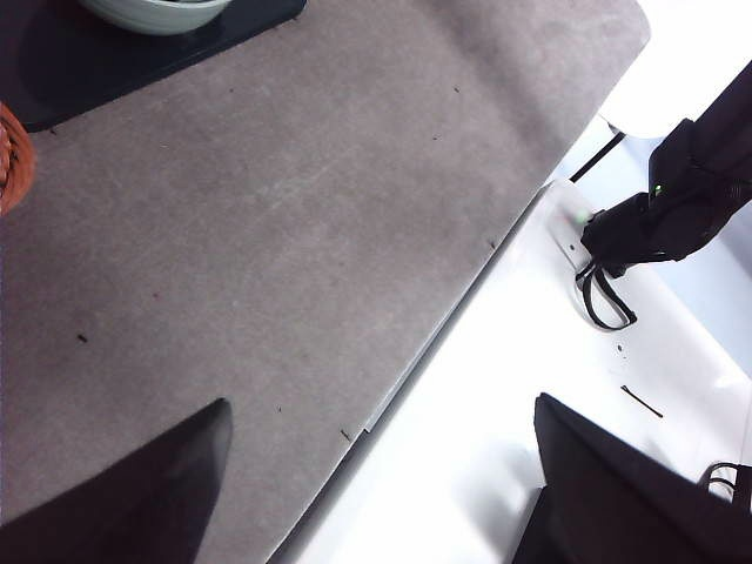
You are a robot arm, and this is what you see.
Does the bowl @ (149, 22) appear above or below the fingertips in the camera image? above
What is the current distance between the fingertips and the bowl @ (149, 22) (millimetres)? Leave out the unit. 297
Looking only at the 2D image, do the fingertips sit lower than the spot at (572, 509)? no
